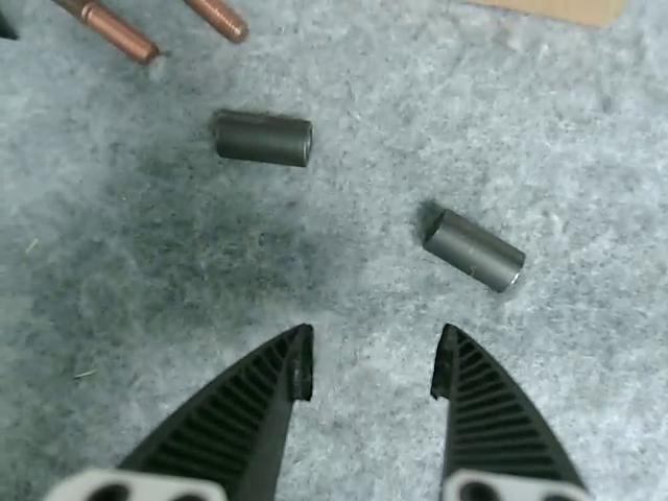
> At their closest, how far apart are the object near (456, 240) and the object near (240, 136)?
5.2 cm
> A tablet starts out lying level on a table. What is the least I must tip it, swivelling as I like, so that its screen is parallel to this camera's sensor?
10°
